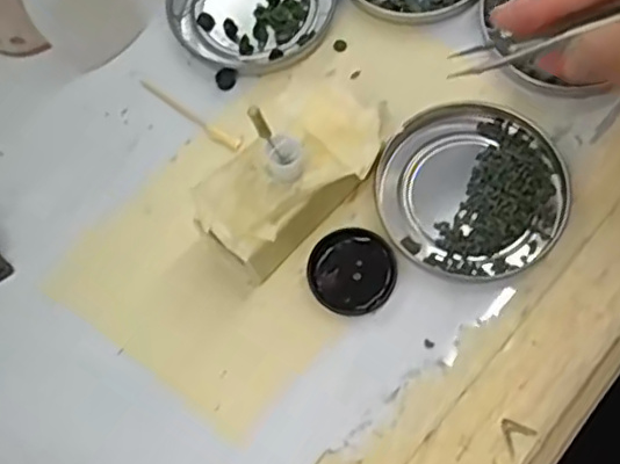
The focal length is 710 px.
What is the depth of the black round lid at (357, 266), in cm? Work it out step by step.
Edges: (306, 272), (397, 272)
Actual size ~ 3.7 cm
Size in the image = 397 - 306 = 91 px
Distance from the camera = focal length * actual size / size in the image = 710 * 3.7 / 91 = 28.9 cm
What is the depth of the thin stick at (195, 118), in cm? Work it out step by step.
Edges: (141, 83), (241, 146)
Actual size ~ 5.4 cm
Size in the image = sqrt((241 - 141)**2 + (146 - 83)**2) = 118 px
Distance from the camera = focal length * actual size / size in the image = 710 * 5.4 / 118 = 32.5 cm
